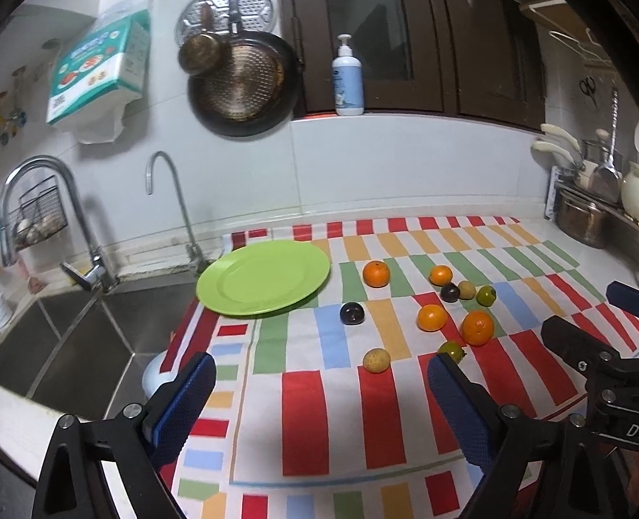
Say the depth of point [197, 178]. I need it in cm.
52.8 centimetres
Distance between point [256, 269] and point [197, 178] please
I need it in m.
0.255 metres
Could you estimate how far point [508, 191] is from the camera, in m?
0.586 metres
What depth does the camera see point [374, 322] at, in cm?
32.7 centimetres
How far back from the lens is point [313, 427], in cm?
21.0 centimetres
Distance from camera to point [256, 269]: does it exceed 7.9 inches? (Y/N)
Y
